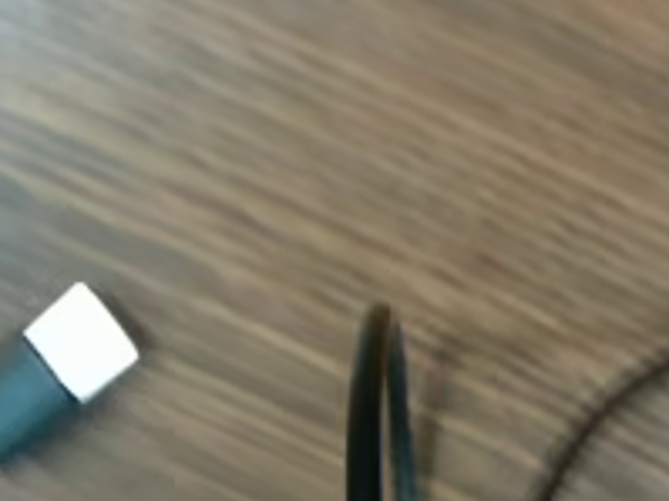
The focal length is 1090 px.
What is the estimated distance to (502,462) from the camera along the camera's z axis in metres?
0.176

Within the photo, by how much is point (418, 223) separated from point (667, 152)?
0.134ft

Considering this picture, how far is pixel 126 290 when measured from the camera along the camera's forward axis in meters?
0.177

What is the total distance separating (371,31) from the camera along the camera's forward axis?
171 mm

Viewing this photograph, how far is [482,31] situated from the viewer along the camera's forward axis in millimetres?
170

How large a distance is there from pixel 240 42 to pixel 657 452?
94 millimetres

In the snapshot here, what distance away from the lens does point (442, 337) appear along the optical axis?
175 millimetres

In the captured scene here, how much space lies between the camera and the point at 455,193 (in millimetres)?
173

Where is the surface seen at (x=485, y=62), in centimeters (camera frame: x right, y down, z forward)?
(2.4, -2.9, 17.1)

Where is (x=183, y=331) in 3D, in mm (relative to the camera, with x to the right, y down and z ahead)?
(-24, 13, 177)

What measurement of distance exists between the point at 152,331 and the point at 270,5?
0.055 metres

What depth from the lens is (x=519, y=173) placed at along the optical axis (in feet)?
0.564

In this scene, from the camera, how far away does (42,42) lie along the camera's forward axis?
174 millimetres

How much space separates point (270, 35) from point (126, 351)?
56 millimetres

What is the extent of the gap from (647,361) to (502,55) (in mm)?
54

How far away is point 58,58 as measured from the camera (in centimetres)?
17.4

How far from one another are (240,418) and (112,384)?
0.070 ft

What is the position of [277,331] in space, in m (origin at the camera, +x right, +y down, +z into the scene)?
(-0.009, 0.013, 0.176)
